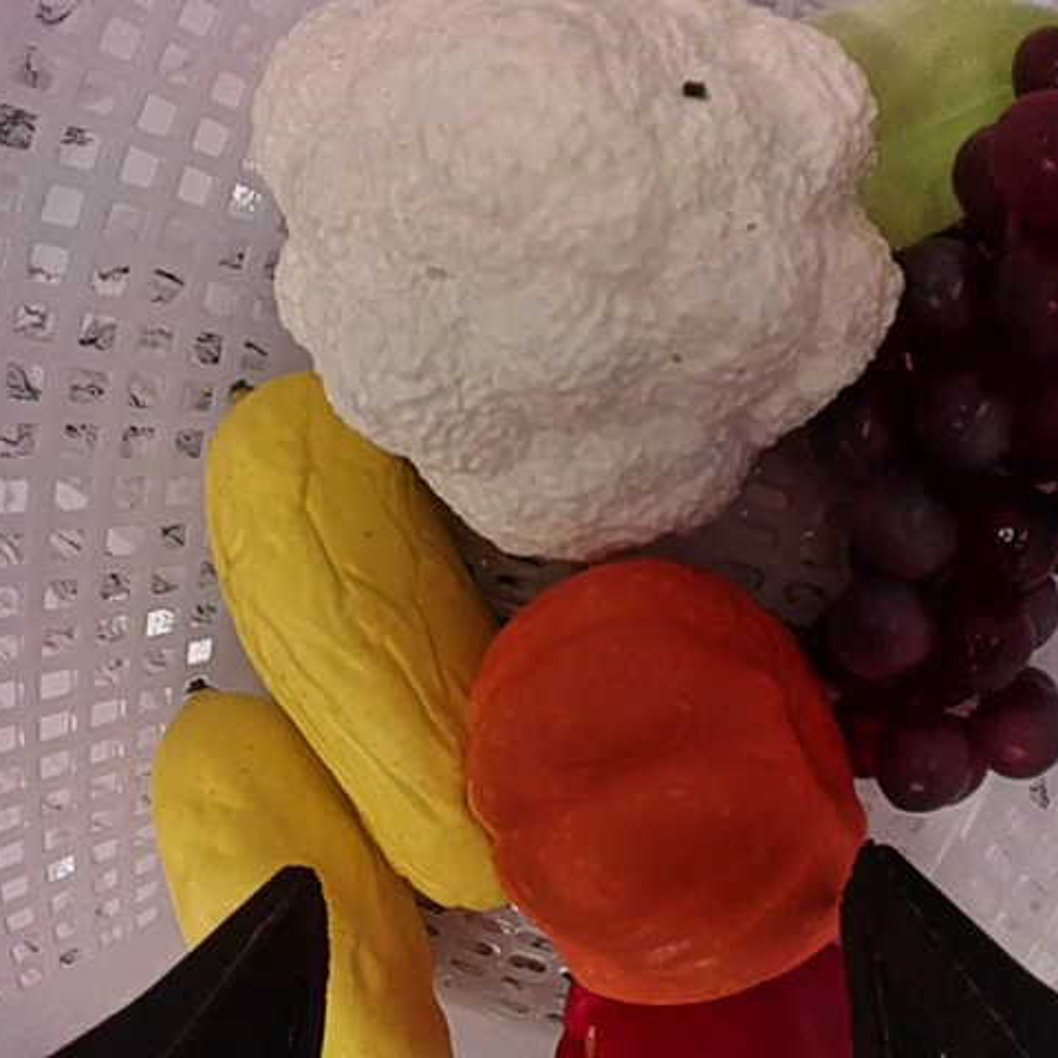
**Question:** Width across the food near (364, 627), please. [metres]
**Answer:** approximately 0.04m

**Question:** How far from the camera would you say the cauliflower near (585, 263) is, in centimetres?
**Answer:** approximately 9cm

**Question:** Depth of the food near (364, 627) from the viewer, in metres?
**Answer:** approximately 0.13m

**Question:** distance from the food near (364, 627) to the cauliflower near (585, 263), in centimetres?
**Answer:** approximately 8cm

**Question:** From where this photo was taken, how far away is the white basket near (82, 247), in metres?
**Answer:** approximately 0.11m

